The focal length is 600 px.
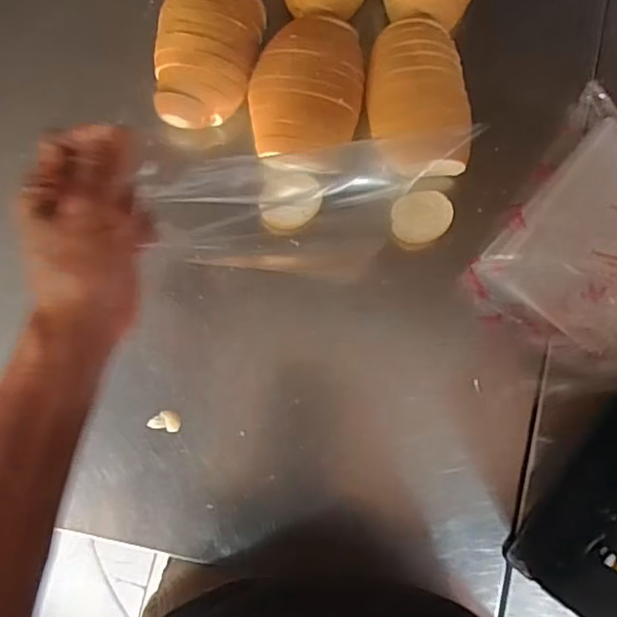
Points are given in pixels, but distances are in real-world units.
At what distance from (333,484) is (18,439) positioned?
0.293 metres

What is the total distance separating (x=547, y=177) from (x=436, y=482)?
29.4cm

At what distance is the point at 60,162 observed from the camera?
347 millimetres

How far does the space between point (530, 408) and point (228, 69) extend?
1.316ft

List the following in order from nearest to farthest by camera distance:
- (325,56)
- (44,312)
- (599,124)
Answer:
1. (44,312)
2. (325,56)
3. (599,124)

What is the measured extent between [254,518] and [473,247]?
1.014 feet

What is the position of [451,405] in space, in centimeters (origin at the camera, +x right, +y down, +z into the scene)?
(12.8, 8.7, 53.3)

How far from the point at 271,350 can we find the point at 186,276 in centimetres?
10.2

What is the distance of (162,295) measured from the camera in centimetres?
52.6

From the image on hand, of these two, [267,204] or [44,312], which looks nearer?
[44,312]

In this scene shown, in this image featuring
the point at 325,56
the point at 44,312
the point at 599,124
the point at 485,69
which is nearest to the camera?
the point at 44,312

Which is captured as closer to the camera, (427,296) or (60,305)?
(60,305)

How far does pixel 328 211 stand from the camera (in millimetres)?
549

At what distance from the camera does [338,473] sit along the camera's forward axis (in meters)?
0.529

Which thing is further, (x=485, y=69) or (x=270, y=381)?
(x=485, y=69)

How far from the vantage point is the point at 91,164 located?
0.336m

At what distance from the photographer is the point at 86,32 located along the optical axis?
1.881 feet

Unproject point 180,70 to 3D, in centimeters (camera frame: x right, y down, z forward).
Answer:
(-11.0, -20.6, 51.5)

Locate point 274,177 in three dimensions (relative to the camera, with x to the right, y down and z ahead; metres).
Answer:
(-0.031, -0.118, 0.536)

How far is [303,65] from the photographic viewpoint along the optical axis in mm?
500

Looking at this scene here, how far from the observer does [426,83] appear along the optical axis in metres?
0.511

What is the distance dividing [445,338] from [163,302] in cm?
25.4

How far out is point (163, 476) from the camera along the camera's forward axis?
1.701 ft
